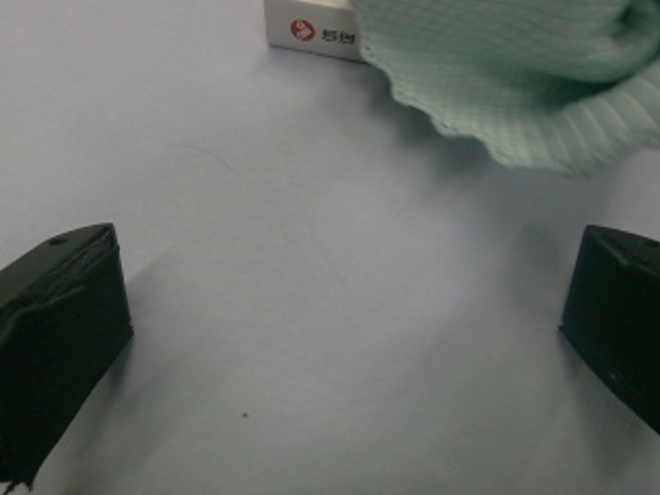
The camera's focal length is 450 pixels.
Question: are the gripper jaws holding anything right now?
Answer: No, the jaws are open with nothing between them.

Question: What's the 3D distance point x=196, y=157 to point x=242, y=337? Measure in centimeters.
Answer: approx. 4.8 cm

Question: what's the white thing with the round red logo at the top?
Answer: It's a small white box with dark printed characters, only partly in view.

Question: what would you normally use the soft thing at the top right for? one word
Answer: Wiping

